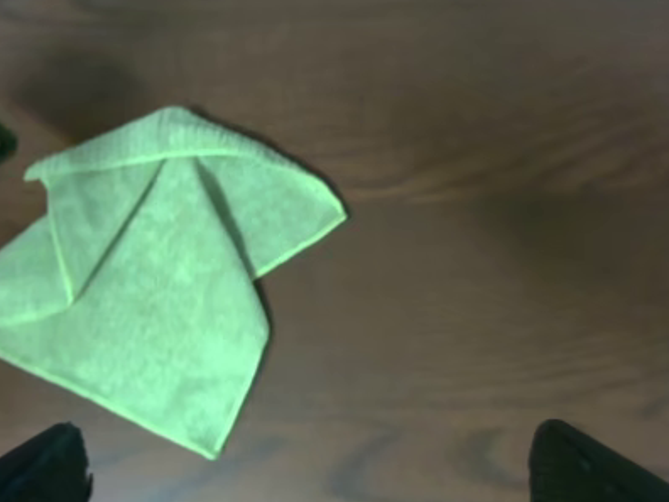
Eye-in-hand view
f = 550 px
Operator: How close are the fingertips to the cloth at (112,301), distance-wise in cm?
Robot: 37.6 cm
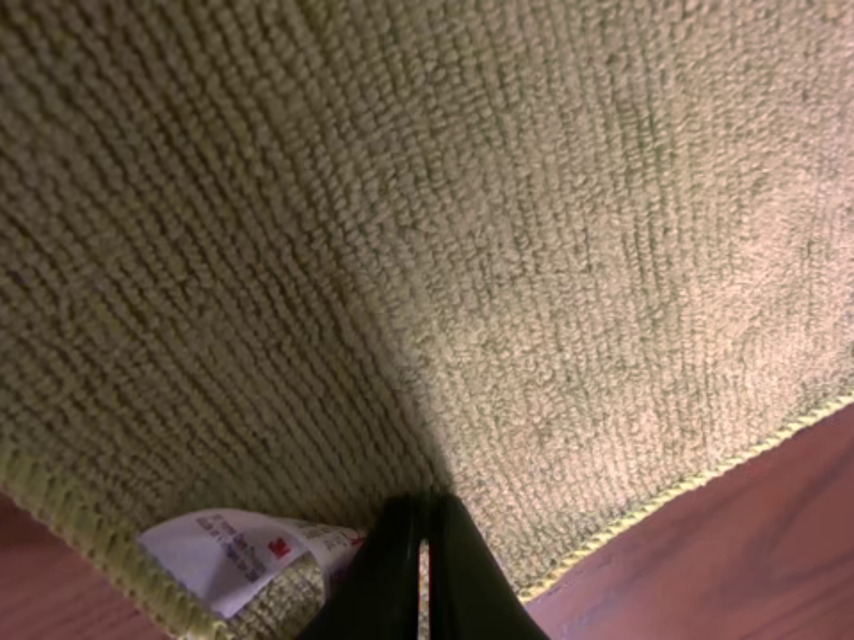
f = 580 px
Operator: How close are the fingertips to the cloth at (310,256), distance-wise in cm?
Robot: 5.1 cm
